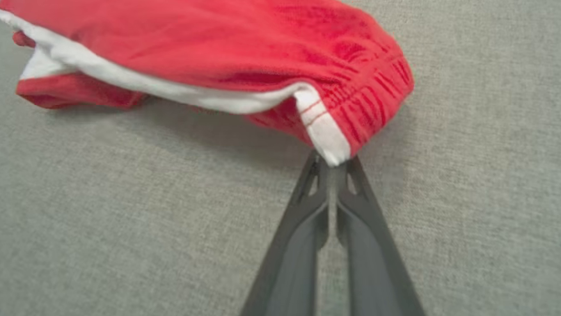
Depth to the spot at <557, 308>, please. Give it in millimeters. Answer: 90 millimetres
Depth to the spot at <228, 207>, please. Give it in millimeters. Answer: 140 millimetres
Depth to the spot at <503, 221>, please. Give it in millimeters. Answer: 107 millimetres
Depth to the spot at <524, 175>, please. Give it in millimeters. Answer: 112 millimetres
